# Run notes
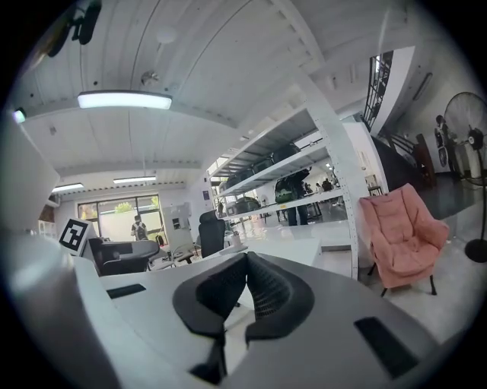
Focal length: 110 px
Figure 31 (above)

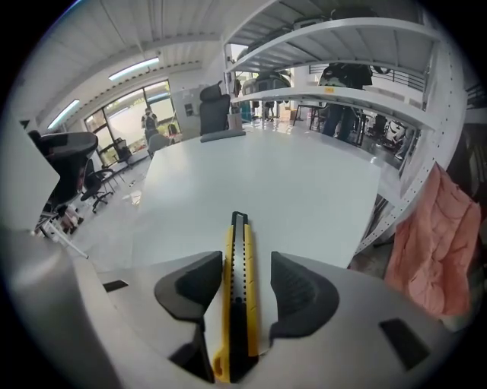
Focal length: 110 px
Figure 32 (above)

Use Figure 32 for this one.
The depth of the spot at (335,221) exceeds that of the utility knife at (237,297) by 0.2 feet.
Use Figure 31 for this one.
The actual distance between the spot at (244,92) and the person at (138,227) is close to 16.6 feet.
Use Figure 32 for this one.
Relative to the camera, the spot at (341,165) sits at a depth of 1.0 feet.
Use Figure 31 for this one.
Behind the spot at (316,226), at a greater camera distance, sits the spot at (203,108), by 1.3 feet.
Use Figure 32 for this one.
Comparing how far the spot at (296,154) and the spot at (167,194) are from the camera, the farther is the spot at (296,154).
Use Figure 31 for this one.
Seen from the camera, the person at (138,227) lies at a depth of 10.4 feet.
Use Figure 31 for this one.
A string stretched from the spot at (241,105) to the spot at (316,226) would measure 9.2 feet.
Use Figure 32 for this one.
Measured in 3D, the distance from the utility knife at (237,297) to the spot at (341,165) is 1.4 feet.
